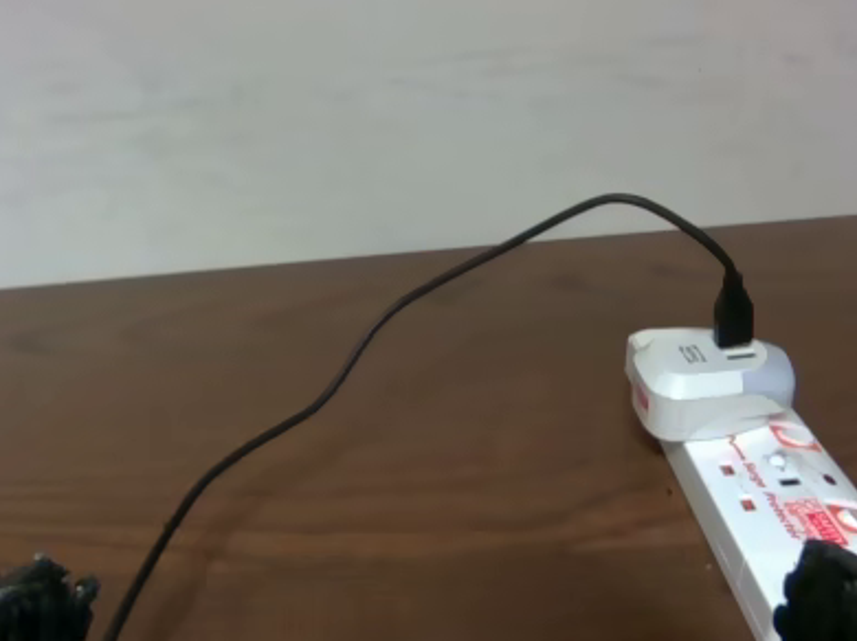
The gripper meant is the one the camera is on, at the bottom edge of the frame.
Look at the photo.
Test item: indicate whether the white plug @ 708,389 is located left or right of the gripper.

right

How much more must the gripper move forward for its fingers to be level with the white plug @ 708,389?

214 millimetres

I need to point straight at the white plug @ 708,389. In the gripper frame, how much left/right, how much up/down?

right by 132 millimetres, down by 72 millimetres

